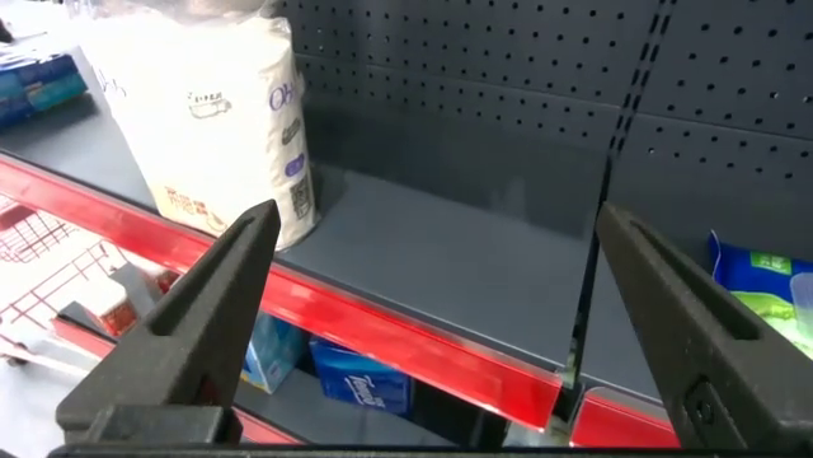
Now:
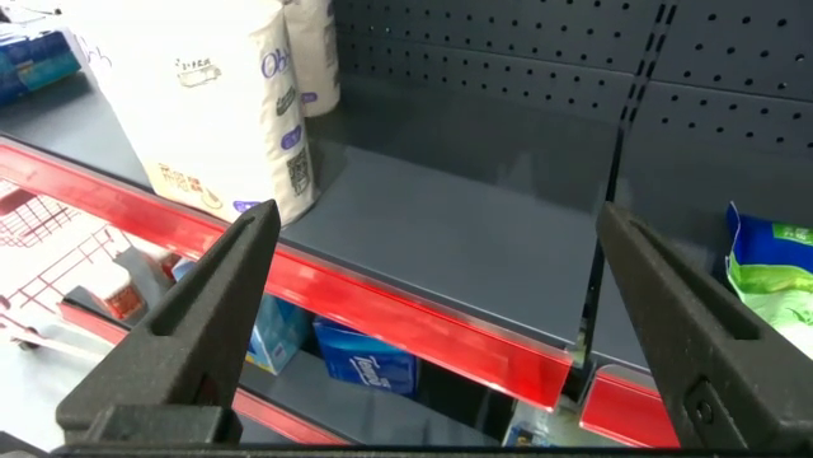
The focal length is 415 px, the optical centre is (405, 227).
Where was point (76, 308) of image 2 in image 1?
[70, 324]
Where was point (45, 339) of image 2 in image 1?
[34, 354]
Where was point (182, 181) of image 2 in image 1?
[187, 204]
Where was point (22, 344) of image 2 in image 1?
[10, 360]
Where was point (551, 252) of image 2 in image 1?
[542, 277]
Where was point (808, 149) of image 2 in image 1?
[786, 180]
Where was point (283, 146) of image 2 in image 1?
[287, 174]
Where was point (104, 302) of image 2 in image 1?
[99, 318]
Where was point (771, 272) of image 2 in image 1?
[749, 299]
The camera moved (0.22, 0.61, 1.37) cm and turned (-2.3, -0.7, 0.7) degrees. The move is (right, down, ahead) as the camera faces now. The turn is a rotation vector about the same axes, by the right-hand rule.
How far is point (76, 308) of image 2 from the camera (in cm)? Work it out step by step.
Match in image 1: (70, 324)
Lens distortion: small
Without the rotation = (70, 324) rotated by (2.3, 0.7, -0.7) degrees = (82, 310)
Parallax in x = 82 − 76 = 6 px, too small to triangulate
Estimated depth ≈ 81.6 cm
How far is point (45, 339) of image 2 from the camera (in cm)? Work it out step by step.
Match in image 1: (34, 354)
Lens distortion: small
Without the rotation = (34, 354) rotated by (2.3, 0.7, -0.7) degrees = (49, 339)
Parallax in x = 49 − 45 = 4 px, too small to triangulate
Estimated depth ≈ 132.5 cm
